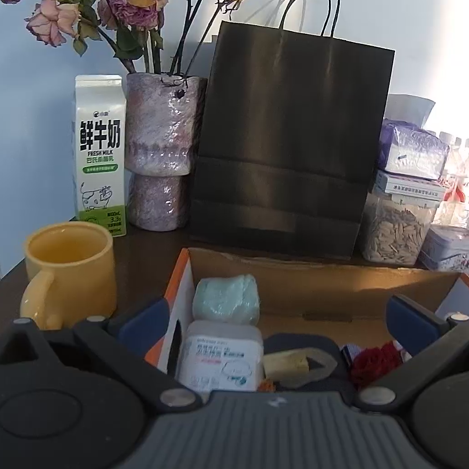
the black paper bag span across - 24.9 cm.
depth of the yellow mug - 25.0 cm.
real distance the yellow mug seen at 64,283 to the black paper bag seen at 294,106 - 36.2 cm.
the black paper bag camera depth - 45.9 cm.
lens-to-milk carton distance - 39.4 cm.
